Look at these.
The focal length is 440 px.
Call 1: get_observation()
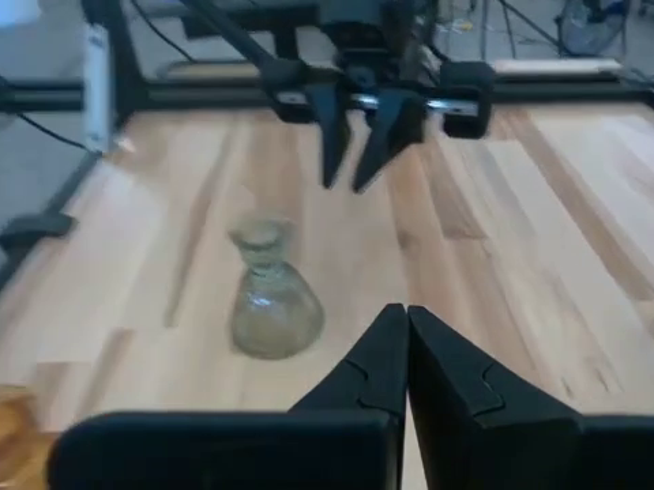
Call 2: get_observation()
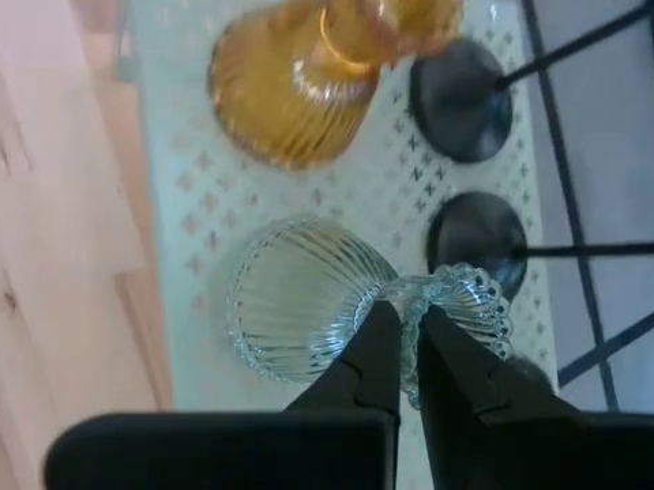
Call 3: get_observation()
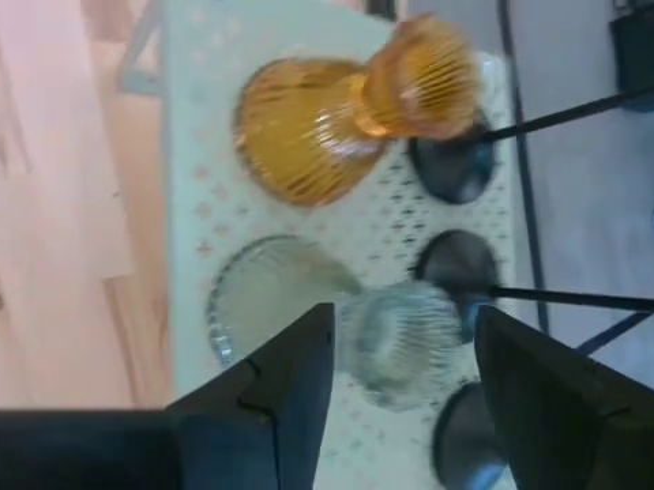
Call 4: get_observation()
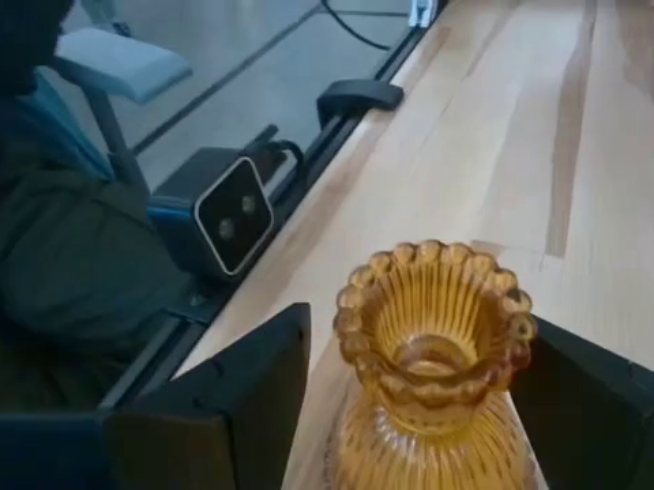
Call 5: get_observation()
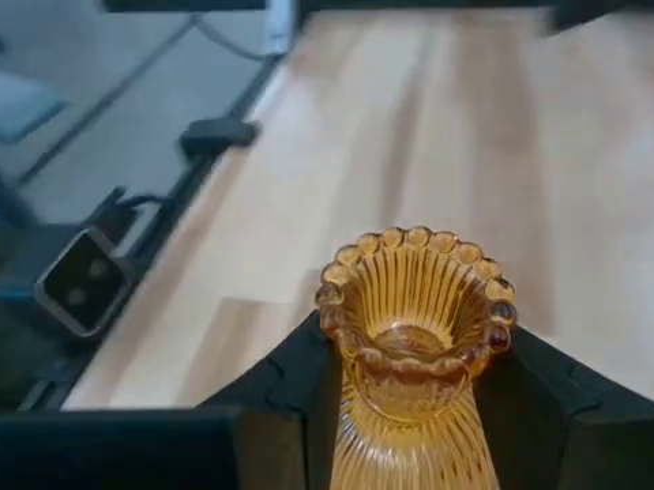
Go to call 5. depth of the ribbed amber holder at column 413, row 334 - 0.104 meters
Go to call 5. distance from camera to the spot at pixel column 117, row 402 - 0.218 meters
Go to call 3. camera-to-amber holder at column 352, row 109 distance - 0.169 meters
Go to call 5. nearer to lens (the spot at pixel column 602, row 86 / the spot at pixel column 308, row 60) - the spot at pixel column 602, row 86
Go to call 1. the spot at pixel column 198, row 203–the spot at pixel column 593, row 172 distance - 0.429 meters
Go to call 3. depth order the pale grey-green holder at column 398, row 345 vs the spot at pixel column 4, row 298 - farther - the spot at pixel column 4, row 298
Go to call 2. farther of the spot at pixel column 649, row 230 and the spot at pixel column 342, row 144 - the spot at pixel column 649, row 230
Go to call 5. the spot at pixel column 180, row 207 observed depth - 0.309 meters
